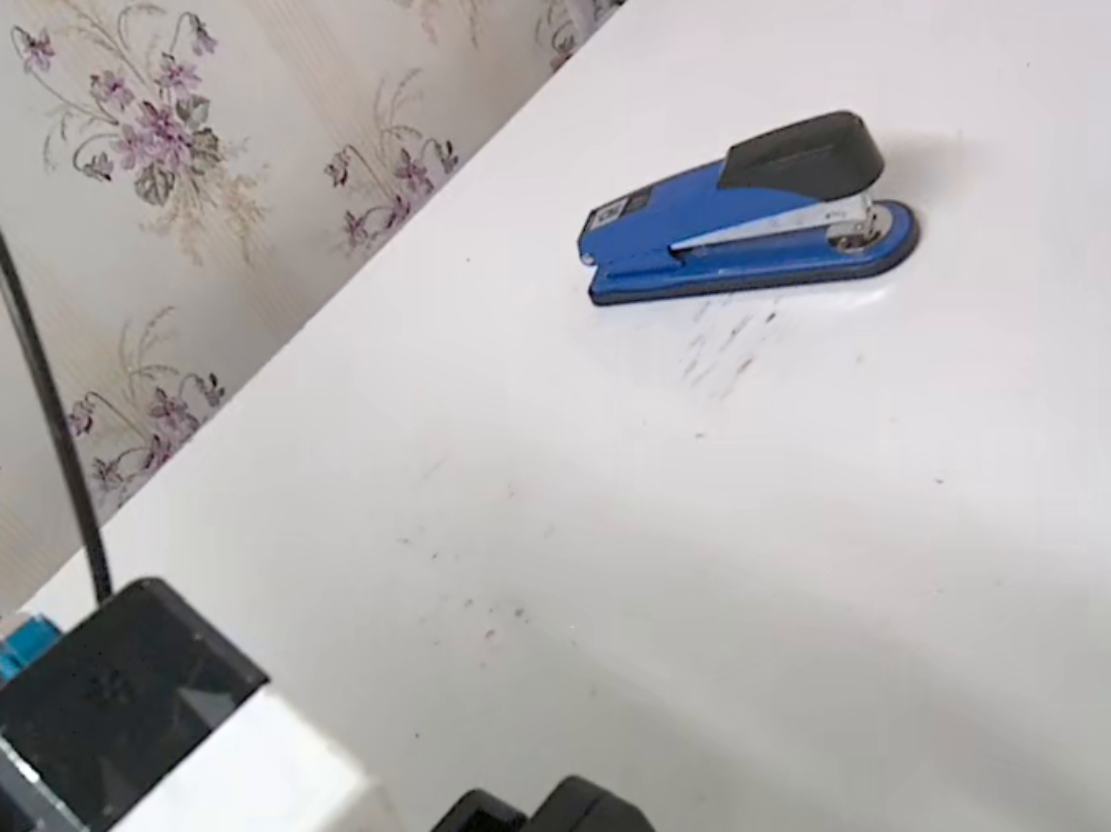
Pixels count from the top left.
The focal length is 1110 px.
What's your best estimate of how long the blue stapler is? No need to be exact. Don't use digits.
Answer:
One hundred thirty-seven millimetres.
